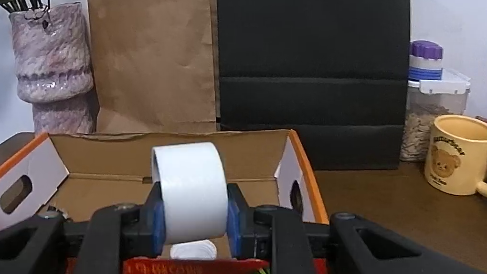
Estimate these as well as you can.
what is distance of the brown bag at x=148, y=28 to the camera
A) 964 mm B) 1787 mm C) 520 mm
C
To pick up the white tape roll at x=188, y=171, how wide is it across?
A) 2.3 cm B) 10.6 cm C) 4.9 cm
A
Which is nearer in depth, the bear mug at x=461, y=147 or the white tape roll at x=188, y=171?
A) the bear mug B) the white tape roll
B
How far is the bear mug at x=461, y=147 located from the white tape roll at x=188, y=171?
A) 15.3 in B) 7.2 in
A
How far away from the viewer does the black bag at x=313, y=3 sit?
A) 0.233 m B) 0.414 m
B
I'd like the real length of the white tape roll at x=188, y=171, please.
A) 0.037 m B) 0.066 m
A
